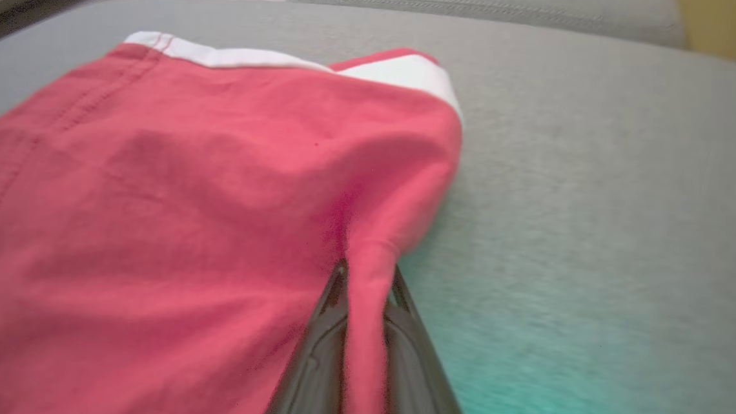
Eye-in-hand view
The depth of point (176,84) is 12.2 cm.
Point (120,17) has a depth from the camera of 32.3 cm.
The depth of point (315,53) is 22.7 cm.
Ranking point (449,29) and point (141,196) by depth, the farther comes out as point (449,29).
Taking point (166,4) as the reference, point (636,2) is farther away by 6.9 cm.
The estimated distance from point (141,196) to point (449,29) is 24.8 cm.
